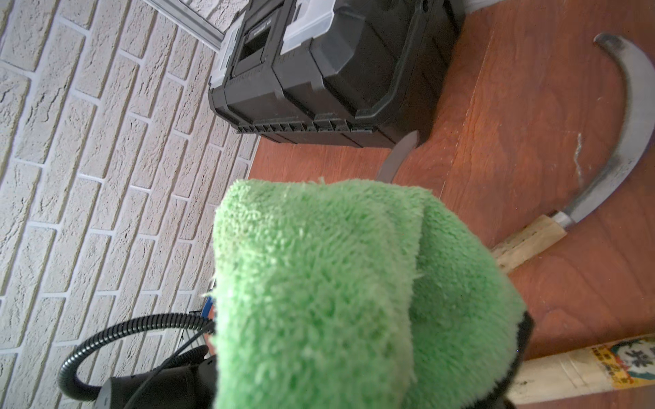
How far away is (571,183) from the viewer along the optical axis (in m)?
0.195

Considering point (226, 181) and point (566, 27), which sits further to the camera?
point (226, 181)

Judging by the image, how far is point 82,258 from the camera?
1.741 ft

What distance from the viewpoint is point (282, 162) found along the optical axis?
53.5cm

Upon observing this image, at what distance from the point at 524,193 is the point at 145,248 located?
766 millimetres

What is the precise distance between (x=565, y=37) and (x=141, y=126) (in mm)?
743

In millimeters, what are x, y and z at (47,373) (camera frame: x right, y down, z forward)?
(-624, 377, 533)

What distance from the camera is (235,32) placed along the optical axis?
0.419 meters

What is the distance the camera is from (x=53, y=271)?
1.653 ft

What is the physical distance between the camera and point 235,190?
6.7cm

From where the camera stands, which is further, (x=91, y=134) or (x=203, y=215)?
(x=203, y=215)

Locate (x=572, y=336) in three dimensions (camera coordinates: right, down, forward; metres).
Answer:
(0.199, 0.098, 0.178)

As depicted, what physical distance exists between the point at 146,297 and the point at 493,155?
2.667 ft

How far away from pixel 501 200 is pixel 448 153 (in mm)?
74

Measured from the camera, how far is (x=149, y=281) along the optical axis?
0.627 m

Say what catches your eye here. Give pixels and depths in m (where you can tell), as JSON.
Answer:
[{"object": "bare curved blade", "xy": [630, 124]}, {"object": "rag", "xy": [337, 283]}, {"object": "labelled handle", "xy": [585, 372], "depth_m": 0.158}]

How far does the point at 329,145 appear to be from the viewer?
428mm

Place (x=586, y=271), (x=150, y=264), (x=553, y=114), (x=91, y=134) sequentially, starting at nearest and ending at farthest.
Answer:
1. (x=586, y=271)
2. (x=553, y=114)
3. (x=91, y=134)
4. (x=150, y=264)
